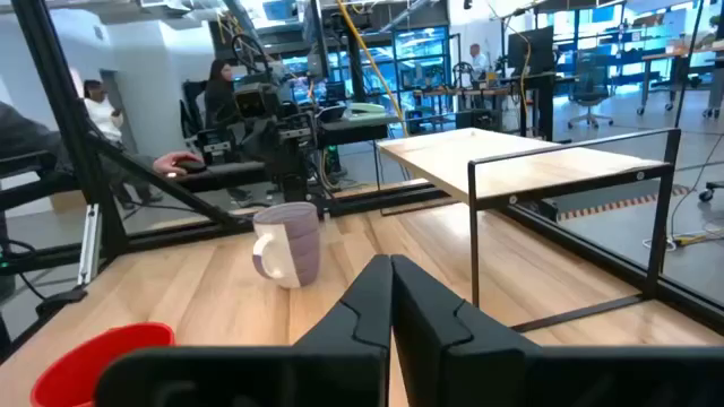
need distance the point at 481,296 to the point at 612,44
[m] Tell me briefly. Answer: 4.59 meters
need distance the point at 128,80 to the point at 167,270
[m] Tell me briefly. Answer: 3.74 meters
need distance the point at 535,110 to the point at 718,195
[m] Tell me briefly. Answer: 1.63 meters
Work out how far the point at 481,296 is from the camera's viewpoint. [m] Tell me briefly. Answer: 0.44 meters, roughly.
